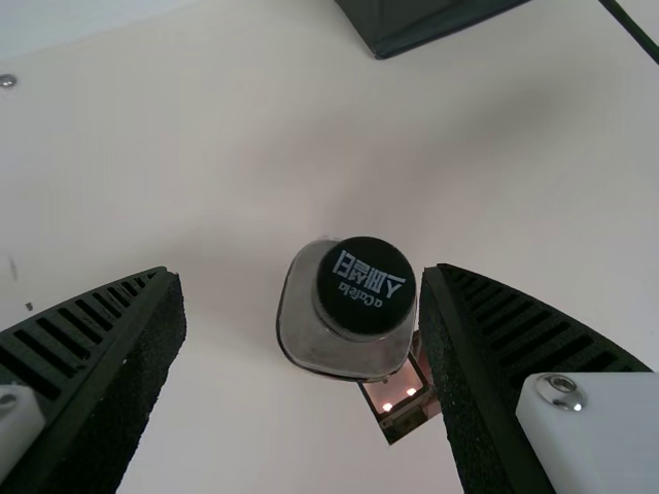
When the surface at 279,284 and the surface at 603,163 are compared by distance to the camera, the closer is the surface at 279,284.
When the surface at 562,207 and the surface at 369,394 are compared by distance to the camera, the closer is the surface at 369,394.
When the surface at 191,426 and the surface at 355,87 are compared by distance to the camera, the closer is the surface at 191,426.
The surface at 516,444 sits 64mm from the camera.
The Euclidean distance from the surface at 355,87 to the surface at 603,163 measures 249mm.
